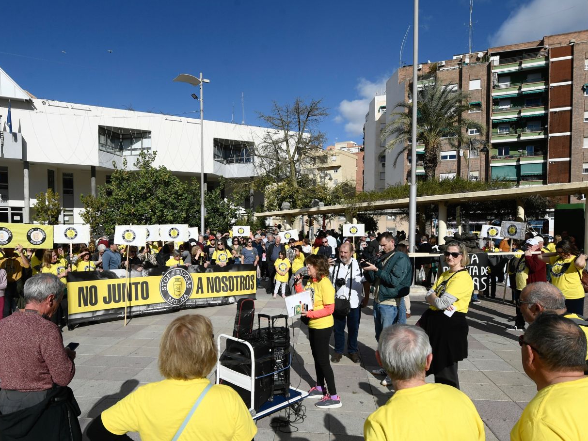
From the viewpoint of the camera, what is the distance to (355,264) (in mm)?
6516

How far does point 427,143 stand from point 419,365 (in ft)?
113

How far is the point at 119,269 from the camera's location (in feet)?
35.9

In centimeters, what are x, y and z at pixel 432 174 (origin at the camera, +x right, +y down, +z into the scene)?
(1091, -356, 3516)

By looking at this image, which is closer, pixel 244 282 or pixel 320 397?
pixel 320 397

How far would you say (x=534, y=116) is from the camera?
4979 cm

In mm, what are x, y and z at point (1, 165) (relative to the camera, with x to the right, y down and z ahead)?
(-25868, -4834, 35653)

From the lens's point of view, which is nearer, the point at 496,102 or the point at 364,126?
the point at 496,102

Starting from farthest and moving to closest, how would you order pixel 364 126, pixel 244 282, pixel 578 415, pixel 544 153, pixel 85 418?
pixel 364 126 > pixel 544 153 > pixel 244 282 > pixel 85 418 > pixel 578 415

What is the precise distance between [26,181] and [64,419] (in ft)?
126

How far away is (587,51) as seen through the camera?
48.0 metres

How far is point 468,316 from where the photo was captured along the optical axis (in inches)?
403

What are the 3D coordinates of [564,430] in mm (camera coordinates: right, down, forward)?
(939, 739, 1499)

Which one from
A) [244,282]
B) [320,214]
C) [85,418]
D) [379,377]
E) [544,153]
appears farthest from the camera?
[544,153]

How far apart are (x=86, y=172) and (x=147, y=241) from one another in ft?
95.8

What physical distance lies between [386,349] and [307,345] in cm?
591

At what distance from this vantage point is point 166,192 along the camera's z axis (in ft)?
92.8

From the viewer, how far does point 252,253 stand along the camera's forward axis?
13.7 m

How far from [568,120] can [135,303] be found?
171 ft

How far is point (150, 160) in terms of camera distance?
30.7 metres

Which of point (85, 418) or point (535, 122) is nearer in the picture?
point (85, 418)

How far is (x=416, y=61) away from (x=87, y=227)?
11303 mm

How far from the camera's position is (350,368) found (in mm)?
6280
